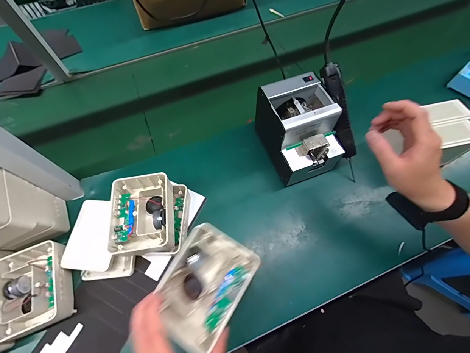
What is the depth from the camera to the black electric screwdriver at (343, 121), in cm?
47.2
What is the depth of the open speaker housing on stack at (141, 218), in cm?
43.2
